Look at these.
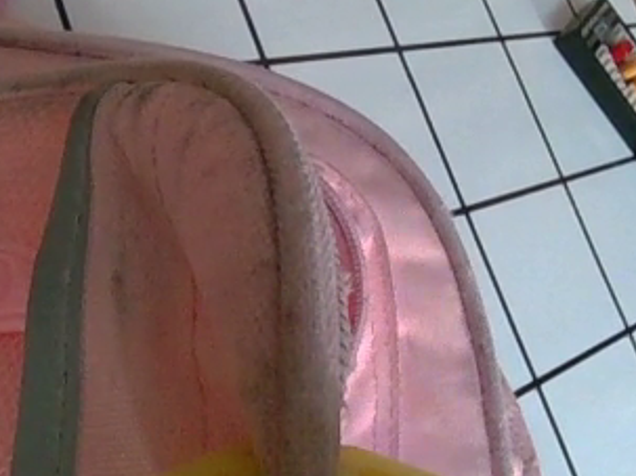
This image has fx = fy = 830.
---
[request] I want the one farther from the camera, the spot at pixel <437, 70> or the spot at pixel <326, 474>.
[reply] The spot at pixel <437, 70>.
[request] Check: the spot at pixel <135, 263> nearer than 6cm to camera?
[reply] No.
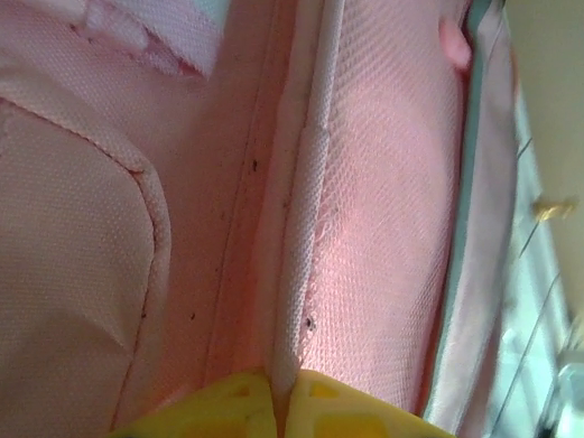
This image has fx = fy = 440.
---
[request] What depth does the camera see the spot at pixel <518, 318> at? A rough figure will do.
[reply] 52cm.
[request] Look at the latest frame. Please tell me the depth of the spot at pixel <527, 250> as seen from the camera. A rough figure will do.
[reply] 56cm.
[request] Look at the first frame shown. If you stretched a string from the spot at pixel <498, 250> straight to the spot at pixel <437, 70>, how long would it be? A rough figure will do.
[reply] 11cm.
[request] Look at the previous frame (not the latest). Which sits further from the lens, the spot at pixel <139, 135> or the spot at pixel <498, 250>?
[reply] The spot at pixel <498, 250>.
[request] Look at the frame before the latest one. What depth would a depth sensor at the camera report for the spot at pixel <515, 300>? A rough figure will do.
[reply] 47cm.
